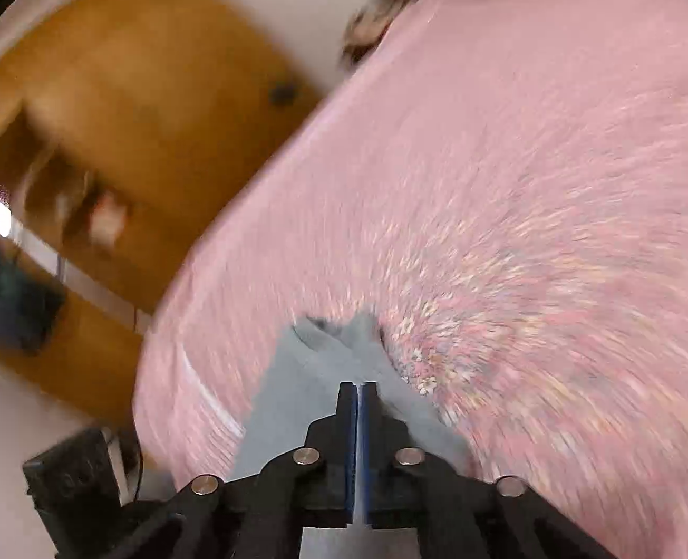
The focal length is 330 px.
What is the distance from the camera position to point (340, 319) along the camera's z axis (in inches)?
9.50

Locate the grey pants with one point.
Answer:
[308, 376]

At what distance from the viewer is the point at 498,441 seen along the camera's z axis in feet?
0.39

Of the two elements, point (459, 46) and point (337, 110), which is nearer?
point (459, 46)

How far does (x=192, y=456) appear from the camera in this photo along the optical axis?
27.6 centimetres

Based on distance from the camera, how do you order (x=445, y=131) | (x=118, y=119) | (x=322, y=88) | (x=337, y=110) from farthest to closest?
(x=322, y=88)
(x=118, y=119)
(x=337, y=110)
(x=445, y=131)

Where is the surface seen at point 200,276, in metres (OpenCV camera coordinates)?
(-0.273, -0.010, 0.574)

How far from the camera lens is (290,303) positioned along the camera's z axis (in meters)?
0.30

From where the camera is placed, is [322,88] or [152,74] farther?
[322,88]

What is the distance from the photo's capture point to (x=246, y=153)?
1.84 meters

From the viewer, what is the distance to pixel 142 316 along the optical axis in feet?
5.59

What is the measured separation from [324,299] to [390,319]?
77 millimetres

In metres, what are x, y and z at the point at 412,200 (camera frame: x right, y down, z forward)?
(0.058, -0.068, 0.268)

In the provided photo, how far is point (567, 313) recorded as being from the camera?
0.13 m

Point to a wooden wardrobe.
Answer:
(97,128)

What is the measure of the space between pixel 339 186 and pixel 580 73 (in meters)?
0.31

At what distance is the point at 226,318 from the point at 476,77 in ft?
1.47

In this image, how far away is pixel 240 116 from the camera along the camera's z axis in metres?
1.78

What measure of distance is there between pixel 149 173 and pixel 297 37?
55.43 inches
